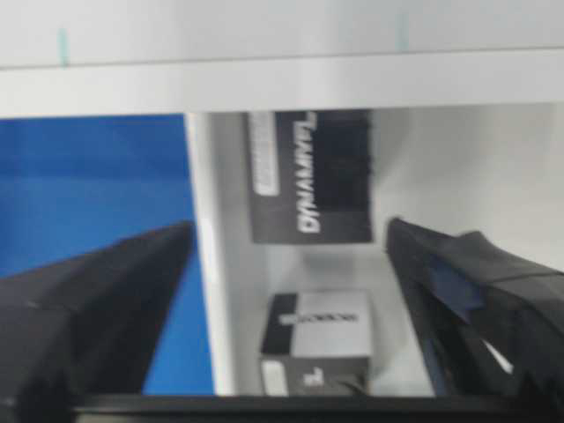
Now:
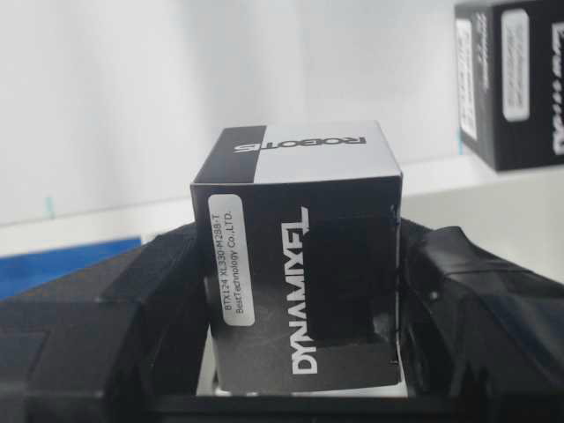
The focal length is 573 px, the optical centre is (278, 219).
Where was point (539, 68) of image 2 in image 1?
out of view
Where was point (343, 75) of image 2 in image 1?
out of view
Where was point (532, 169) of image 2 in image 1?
out of view
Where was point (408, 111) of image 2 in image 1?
out of view
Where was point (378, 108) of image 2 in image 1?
out of view
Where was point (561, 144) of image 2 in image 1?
out of view
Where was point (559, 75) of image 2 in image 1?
out of view
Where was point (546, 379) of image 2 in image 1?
on the gripper
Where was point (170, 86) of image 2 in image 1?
out of view
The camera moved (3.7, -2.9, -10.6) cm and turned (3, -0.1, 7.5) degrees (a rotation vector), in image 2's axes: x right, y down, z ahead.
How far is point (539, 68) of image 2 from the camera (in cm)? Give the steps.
In image 1: out of view, so can't triangulate
Depth ≈ 19.1 cm
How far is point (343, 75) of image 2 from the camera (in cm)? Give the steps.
In image 1: out of view, so can't triangulate
Depth ≈ 24.7 cm
